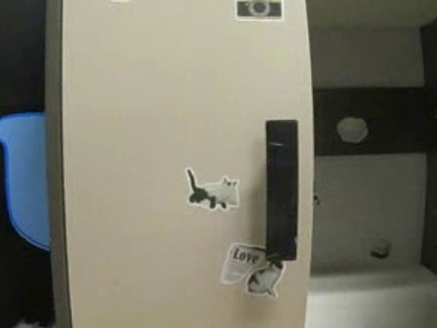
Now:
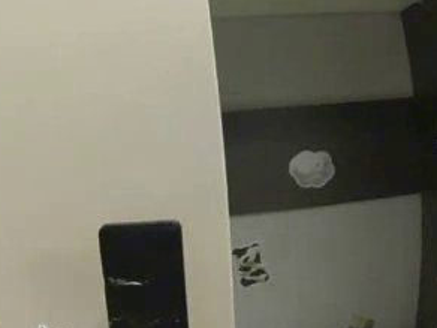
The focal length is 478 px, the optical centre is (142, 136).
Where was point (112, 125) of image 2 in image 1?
[265, 83]
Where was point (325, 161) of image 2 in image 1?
[361, 125]
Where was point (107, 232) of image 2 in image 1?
[269, 123]
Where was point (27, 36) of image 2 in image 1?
[227, 40]
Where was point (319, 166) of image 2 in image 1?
[357, 128]
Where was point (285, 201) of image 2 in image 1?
[334, 150]
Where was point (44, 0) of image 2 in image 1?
[231, 26]
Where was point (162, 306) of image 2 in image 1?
[288, 155]
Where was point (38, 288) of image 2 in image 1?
[224, 157]
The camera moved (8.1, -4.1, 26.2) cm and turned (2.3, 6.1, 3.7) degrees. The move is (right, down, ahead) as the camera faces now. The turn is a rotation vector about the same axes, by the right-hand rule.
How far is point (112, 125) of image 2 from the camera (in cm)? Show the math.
Same point in image 1: (265, 83)
Lens distortion: too large to triangulate
Depth by eye: about 20.6 cm
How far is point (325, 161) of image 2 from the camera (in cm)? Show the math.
Same point in image 1: (361, 125)
Lens distortion: too large to triangulate
Depth by eye: about 49.9 cm
